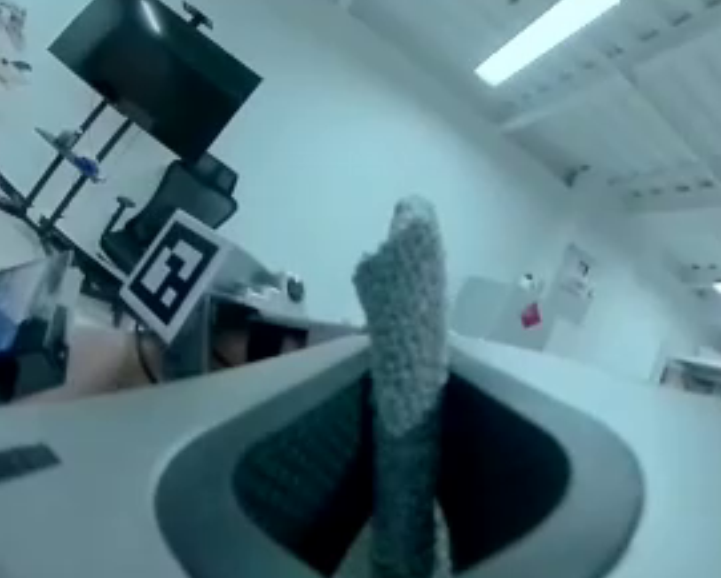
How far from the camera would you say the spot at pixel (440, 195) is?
Around 114.1 in.
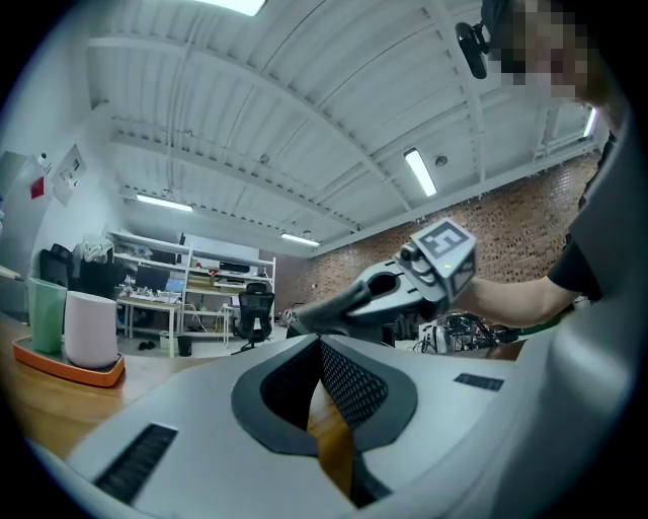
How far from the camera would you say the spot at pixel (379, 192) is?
Around 109.8 in.
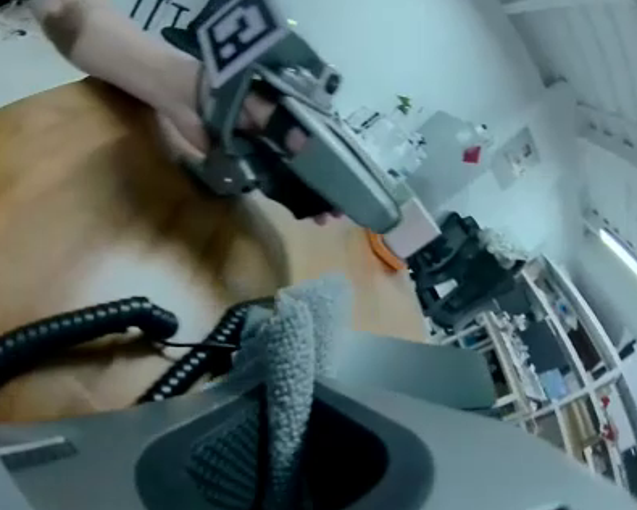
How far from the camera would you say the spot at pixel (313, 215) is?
Around 8.0 in.
